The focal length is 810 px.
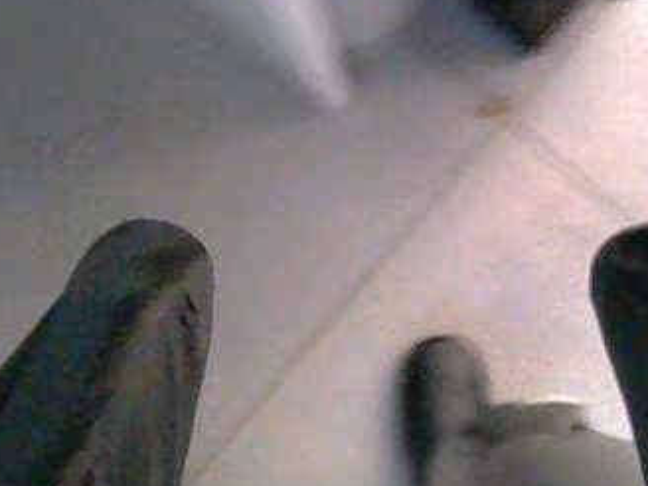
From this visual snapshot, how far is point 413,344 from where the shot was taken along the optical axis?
2.040 feet

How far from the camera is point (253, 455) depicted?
634mm

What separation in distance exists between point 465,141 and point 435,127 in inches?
1.00

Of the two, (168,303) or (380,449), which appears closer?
(168,303)

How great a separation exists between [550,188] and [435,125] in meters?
0.101

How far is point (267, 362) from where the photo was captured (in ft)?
2.080

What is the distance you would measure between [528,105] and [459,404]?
0.234 m

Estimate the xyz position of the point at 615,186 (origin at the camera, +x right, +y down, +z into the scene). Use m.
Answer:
(0.224, -0.043, 0.607)

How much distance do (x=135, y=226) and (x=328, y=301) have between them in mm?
535

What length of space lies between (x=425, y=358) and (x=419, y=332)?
2.1 centimetres

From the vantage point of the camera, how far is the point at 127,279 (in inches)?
3.25

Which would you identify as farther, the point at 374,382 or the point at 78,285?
the point at 374,382

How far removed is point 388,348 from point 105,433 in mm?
567

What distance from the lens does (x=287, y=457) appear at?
63.2 cm

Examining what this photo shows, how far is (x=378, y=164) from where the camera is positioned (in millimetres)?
626

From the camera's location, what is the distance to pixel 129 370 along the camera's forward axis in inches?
2.75

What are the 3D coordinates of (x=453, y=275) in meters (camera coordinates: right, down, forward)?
(0.100, 0.025, 0.620)

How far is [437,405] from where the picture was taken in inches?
23.19

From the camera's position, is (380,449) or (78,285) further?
(380,449)

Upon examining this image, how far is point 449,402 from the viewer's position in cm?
58.8

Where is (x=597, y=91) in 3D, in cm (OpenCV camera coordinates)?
(21.1, -11.7, 61.0)
